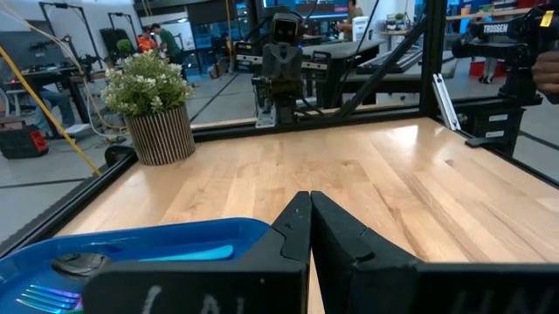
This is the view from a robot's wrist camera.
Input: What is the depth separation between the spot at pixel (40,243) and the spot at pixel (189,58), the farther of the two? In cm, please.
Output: Approx. 449.4 cm.
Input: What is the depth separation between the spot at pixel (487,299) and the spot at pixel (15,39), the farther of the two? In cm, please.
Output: Approx. 381.8 cm.
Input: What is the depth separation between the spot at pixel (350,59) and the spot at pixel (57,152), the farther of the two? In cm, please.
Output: Approx. 288.9 cm.
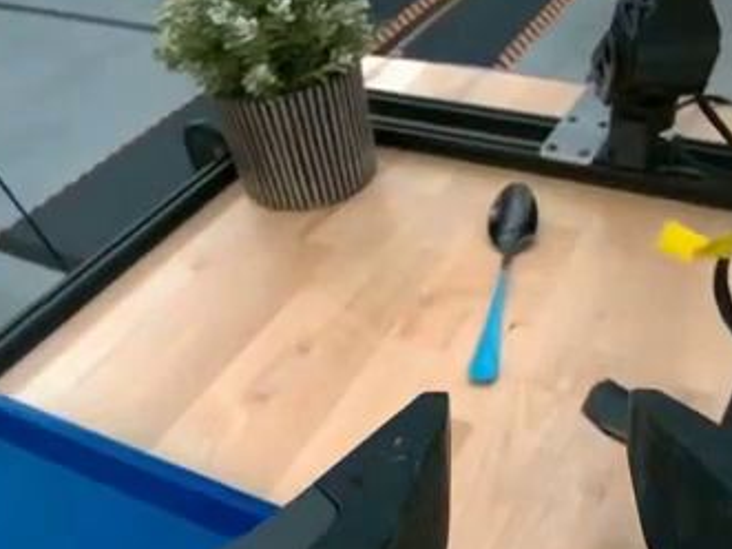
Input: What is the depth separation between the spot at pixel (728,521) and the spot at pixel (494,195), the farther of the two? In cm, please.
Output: Approx. 59.3 cm.
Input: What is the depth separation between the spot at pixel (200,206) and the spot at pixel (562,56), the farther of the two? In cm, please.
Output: Approx. 198.0 cm.
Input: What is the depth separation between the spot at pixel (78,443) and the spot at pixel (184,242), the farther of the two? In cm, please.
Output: Approx. 19.9 cm.
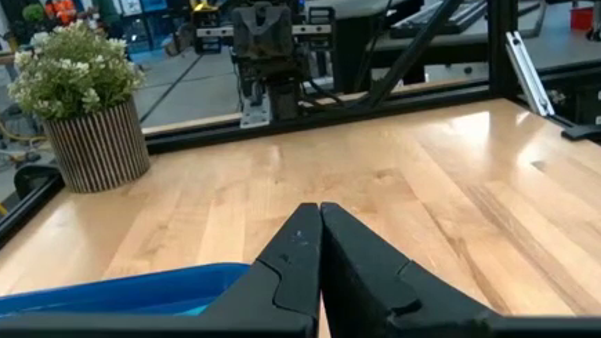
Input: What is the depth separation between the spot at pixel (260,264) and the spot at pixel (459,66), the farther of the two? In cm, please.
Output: Approx. 93.2 cm.
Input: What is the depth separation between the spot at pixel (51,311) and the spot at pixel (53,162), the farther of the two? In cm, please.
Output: Approx. 30.2 cm.
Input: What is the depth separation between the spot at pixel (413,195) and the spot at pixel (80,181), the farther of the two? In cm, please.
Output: Approx. 13.9 cm.
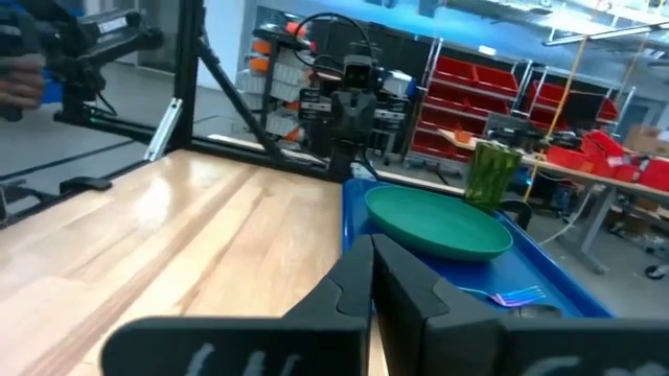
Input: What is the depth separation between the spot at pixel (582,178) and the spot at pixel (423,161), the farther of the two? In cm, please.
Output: Approx. 139.8 cm.
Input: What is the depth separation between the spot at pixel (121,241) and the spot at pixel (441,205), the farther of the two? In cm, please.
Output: Approx. 27.5 cm.
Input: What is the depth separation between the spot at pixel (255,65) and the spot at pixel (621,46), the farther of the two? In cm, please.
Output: Approx. 151.3 cm.
